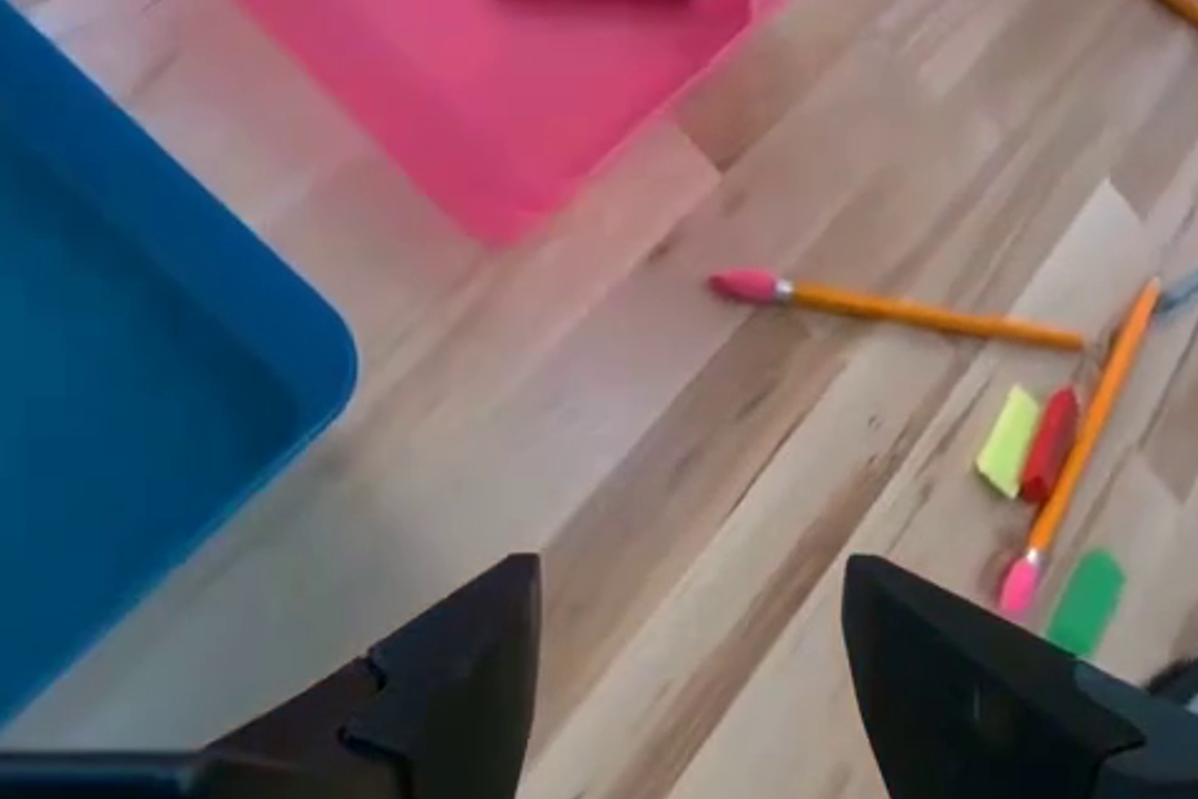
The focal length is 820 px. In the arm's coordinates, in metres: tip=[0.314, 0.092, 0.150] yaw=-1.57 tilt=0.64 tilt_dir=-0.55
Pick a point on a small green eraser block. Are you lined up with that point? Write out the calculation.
Small green eraser block: pixel (1005, 451)
Going straight down, the gripper lands at: (480, 605)
Offset right in the picture ≈ 0.222 m
Offset up in the picture ≈ 0.065 m
Picture right, in the arm's axes = (cos(yaw), sin(yaw)) = (cos(-1.57), sin(-1.57)) = (0.001, -1.000)
Picture up, in the arm's axes = (-sin(yaw), cos(yaw)) = (1.000, 0.001)
Move = offset right × picture right + offset up × picture up = 0.222 × (0.001, -1.000) + 0.065 × (1.000, 0.001) = (0.065, -0.222) m
Target = tip + move = (0.314, 0.092) + (0.065, -0.222) = (0.379, -0.130) m
Distance to move = √(0.065² + (-0.222)²) = 0.231 m
Lined up (within 0.02 m)? 0.231 ≥ 0.02, so no
